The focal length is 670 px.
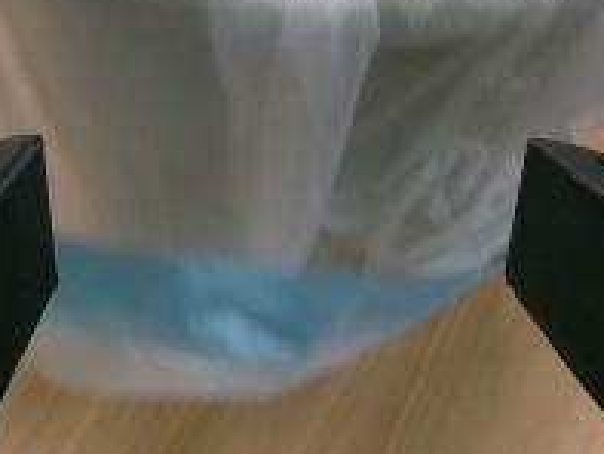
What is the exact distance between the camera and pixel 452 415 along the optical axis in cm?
29.6

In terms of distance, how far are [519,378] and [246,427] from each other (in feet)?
0.41

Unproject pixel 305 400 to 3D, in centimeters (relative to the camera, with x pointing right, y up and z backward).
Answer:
(0.1, -7.5, -29.2)

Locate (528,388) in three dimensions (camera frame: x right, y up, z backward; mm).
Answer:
(100, -71, -307)

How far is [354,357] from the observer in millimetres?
306

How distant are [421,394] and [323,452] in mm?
52

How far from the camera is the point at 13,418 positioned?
0.27m

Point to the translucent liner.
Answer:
[286, 62]

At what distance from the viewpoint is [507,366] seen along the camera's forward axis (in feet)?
1.03

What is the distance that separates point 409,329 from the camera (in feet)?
1.05

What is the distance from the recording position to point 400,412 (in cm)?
29.4

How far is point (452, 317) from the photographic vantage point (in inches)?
12.83

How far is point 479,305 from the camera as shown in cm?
33.2

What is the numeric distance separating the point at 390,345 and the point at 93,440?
5.41 inches
